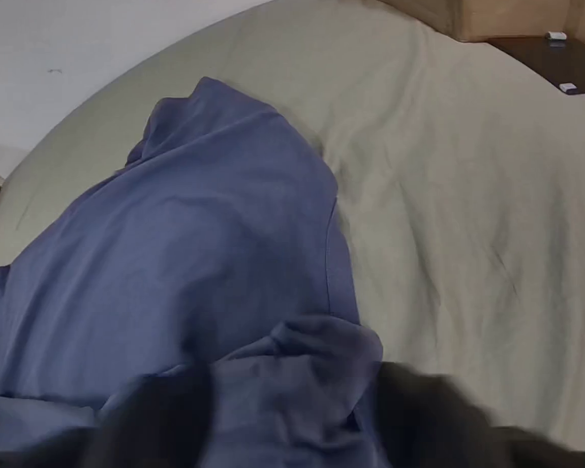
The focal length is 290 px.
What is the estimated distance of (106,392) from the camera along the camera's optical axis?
187 mm

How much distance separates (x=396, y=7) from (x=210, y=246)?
561mm

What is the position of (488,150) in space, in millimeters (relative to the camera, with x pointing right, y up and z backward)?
(167, 73, -205)

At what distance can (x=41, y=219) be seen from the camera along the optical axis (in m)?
0.392

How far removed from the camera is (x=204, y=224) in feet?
0.769

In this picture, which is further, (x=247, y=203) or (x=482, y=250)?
(x=247, y=203)

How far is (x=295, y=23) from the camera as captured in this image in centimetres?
47.3

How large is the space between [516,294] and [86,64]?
112.6cm

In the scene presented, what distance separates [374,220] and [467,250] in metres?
0.069

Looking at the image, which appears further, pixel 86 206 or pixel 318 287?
pixel 86 206

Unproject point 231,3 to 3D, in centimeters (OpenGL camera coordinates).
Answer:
(-17.7, 68.5, -66.6)

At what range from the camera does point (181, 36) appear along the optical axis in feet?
2.323

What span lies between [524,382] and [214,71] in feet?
1.814

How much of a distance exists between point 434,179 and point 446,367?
0.138 metres

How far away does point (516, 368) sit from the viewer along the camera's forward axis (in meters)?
0.123

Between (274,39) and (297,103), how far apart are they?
0.253m

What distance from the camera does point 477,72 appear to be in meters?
0.264

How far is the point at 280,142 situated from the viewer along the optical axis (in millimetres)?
255

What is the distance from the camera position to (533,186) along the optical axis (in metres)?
0.176

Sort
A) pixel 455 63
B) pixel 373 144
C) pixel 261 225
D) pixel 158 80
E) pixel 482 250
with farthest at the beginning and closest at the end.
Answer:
1. pixel 158 80
2. pixel 455 63
3. pixel 373 144
4. pixel 261 225
5. pixel 482 250

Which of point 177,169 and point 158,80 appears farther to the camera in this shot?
point 158,80

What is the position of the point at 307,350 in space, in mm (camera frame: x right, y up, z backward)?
(9, -64, -151)

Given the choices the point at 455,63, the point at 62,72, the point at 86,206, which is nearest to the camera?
the point at 455,63
